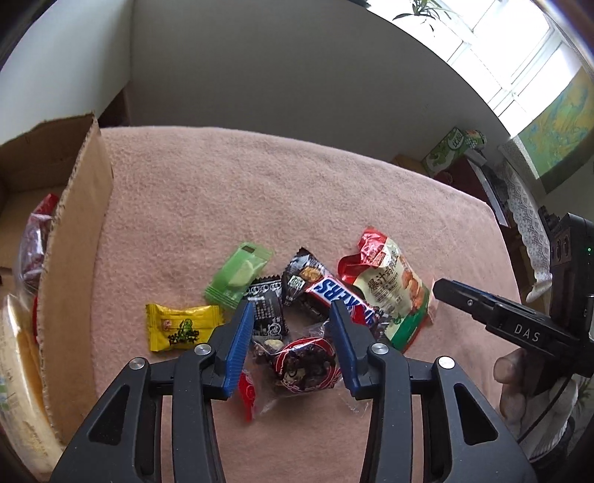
Operator: Estimate the camera's range to the small black packet @ (267, 312). No need to be exact.
Robot: Roughly 131 mm.
Operator: depth of the yellow candy @ (182, 327)
No need to be exact.
Robot: Roughly 110 mm.
Operator: How far apart are the yellow candy @ (182, 327) and the surface at (262, 402) in real space, point to point? No need to be exact.
Robot: Roughly 64 mm.
Operator: How much is the distance from the small black packet @ (267, 312) to the green candy @ (239, 275)? No need to be exact.
Robot: Roughly 28 mm.
Operator: Compute the depth of the green candy @ (239, 275) in camera coordinates. No need to be exact.
Robot: Roughly 137 mm.
